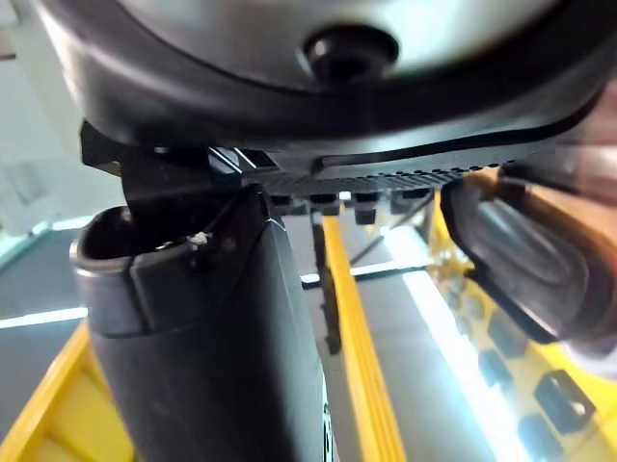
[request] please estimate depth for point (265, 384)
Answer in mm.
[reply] about 65 millimetres
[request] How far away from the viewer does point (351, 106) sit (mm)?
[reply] about 51 millimetres
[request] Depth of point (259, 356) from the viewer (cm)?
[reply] about 6.3 centimetres
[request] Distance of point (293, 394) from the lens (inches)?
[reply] about 2.9 inches
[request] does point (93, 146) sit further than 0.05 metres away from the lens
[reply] yes
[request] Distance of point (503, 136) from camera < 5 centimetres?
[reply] no
